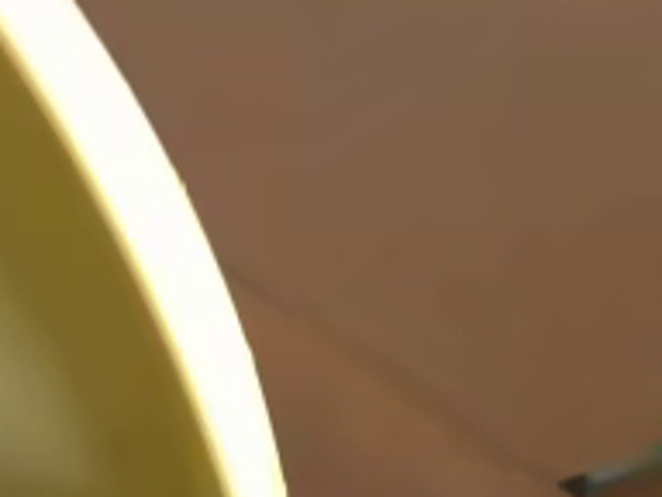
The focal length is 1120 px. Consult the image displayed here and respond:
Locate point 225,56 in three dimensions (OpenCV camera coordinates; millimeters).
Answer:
(-56, -101, 585)

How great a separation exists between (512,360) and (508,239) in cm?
13.9

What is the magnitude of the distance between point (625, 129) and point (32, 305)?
1.959 feet

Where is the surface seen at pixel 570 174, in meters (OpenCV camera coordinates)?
(0.144, -0.046, 0.683)

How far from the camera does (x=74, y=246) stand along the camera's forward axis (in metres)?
0.096

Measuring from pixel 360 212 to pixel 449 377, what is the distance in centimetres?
20.3

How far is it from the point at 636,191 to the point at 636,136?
50mm

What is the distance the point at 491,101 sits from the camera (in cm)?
62.9

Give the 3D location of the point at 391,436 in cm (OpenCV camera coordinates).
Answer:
(3.8, 12.1, 73.9)

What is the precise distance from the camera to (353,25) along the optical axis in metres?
0.577

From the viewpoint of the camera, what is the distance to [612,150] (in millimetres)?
670

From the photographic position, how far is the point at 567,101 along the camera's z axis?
63.5cm

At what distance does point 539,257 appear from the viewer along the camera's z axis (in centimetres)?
74.0

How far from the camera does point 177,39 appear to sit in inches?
22.49

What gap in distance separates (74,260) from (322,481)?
0.568 metres

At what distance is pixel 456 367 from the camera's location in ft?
2.726

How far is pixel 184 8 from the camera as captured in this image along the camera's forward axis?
556mm

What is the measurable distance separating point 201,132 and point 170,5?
3.55 inches
